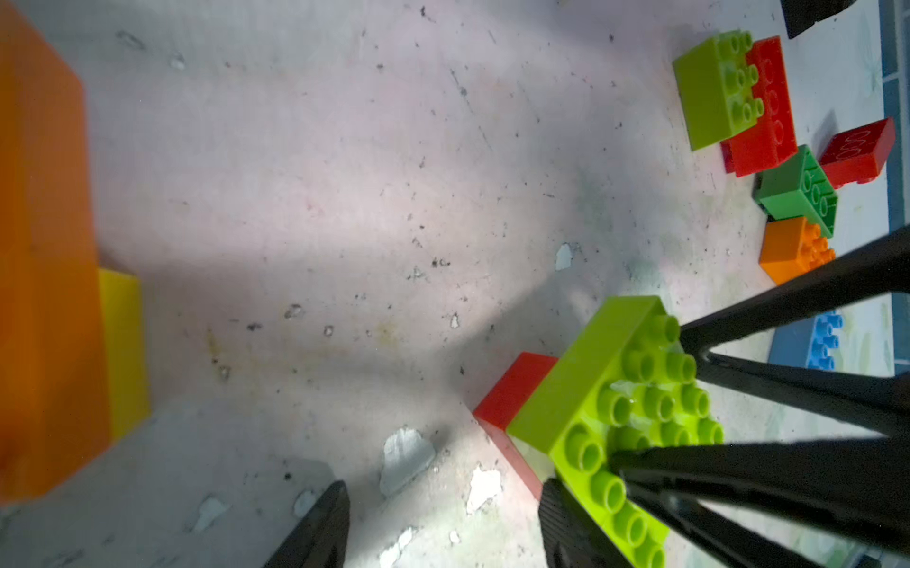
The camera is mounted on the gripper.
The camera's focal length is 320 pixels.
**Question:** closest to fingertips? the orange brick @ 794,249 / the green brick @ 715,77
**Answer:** green brick

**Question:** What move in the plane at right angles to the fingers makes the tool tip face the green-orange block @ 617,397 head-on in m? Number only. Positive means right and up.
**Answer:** (0.047, 0.027)

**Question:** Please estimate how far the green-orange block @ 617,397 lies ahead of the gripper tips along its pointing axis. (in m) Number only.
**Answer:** 0.005

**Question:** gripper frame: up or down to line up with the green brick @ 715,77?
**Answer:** up

